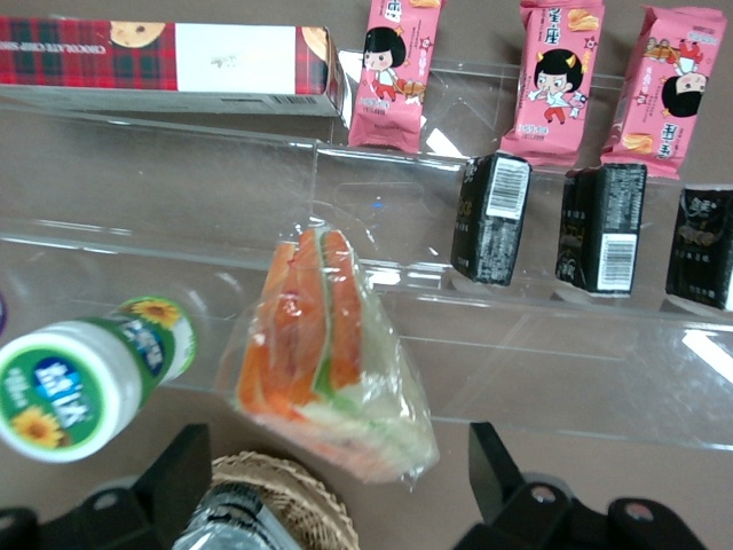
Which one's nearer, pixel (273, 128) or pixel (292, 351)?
That would be pixel (292, 351).
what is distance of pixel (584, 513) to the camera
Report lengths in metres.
It's 0.097 meters away.
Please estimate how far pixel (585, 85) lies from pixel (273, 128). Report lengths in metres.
About 0.244 meters.
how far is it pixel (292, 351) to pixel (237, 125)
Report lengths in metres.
Around 0.278 meters, point to point.
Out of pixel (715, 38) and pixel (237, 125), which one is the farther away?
pixel (237, 125)
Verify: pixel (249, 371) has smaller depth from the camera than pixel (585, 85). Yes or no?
Yes.
